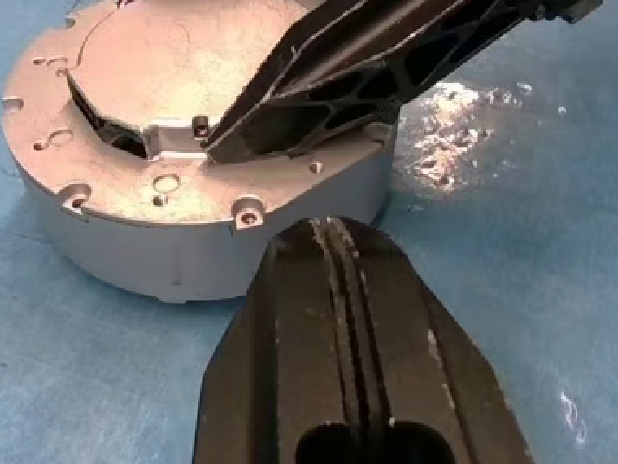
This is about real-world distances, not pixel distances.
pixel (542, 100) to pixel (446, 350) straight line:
15 cm
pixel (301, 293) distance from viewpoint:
8 cm
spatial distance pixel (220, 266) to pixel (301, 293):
5 cm
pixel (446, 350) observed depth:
7 cm
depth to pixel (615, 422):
13 cm
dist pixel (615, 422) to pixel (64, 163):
12 cm
